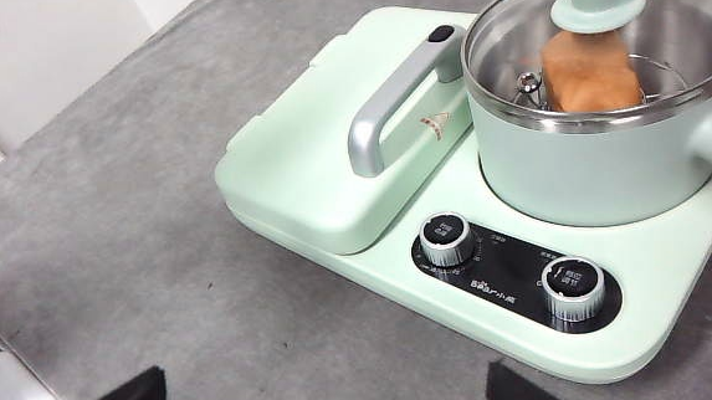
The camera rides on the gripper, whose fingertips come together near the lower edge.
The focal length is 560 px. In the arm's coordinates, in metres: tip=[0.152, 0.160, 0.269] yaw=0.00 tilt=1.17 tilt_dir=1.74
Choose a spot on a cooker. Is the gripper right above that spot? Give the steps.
Cooker: pixel (502, 313)
Where the gripper would land: below the image
Error right in the image ≈ 0.041 m
Error up in the image ≈ 0.145 m
Image right, in the arm's axes = (cos(yaw), sin(yaw)) = (cos(0.00), sin(0.00)) = (1.000, 0.000)
Image up, in the arm's axes = (-sin(yaw), cos(yaw)) = (0.000, 1.000)
Move = error right * image right + error up * image up = 0.041 * (1.000, 0.000) + 0.145 * (0.000, 1.000) = (0.041, 0.145) m
Target = tip + move = (0.152, 0.160) + (0.041, 0.145) = (0.193, 0.305) m
Distance to move = sqrt(0.041^2 + 0.145^2) = 0.151 m
Lined up (within 0.02 m)? 0.151 >= 0.02, so no
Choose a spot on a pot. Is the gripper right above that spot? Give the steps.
Pot: pixel (595, 158)
Where the gripper would land: below the image
Error right in the image ≈ 0.109 m
Error up in the image ≈ 0.190 m
Image right, in the arm's axes = (cos(yaw), sin(yaw)) = (cos(0.00), sin(0.00)) = (1.000, 0.000)
Image up, in the arm's axes = (-sin(yaw), cos(yaw)) = (0.000, 1.000)
Move = error right * image right + error up * image up = 0.109 * (1.000, 0.000) + 0.190 * (0.000, 1.000) = (0.109, 0.190) m
Target = tip + move = (0.152, 0.160) + (0.109, 0.190) = (0.261, 0.350) m
Distance to move = sqrt(0.109^2 + 0.190^2) = 0.219 m
Lined up (within 0.02 m)? 0.219 >= 0.02, so no
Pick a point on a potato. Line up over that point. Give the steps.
Potato: pixel (589, 71)
Where the gripper would land: below the image
Error right in the image ≈ 0.121 m
Error up in the image ≈ 0.236 m
Image right, in the arm's axes = (cos(yaw), sin(yaw)) = (cos(0.00), sin(0.00)) = (1.000, 0.000)
Image up, in the arm's axes = (-sin(yaw), cos(yaw)) = (0.000, 1.000)
Move = error right * image right + error up * image up = 0.121 * (1.000, 0.000) + 0.236 * (0.000, 1.000) = (0.121, 0.236) m
Target = tip + move = (0.152, 0.160) + (0.121, 0.236) = (0.273, 0.396) m
Distance to move = sqrt(0.121^2 + 0.236^2) = 0.265 m
Lined up already (within 0.02 m)? 0.265 >= 0.02, so no
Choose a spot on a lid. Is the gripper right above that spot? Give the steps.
Lid: pixel (595, 40)
Where the gripper would land: below the image
Error right in the image ≈ 0.129 m
Error up in the image ≈ 0.249 m
Image right, in the arm's axes = (cos(yaw), sin(yaw)) = (cos(0.00), sin(0.00)) = (1.000, 0.000)
Image up, in the arm's axes = (-sin(yaw), cos(yaw)) = (0.000, 1.000)
Move = error right * image right + error up * image up = 0.129 * (1.000, 0.000) + 0.249 * (0.000, 1.000) = (0.129, 0.249) m
Target = tip + move = (0.152, 0.160) + (0.129, 0.249) = (0.281, 0.409) m
Distance to move = sqrt(0.129^2 + 0.249^2) = 0.280 m
Lined up (within 0.02 m)? 0.280 >= 0.02, so no
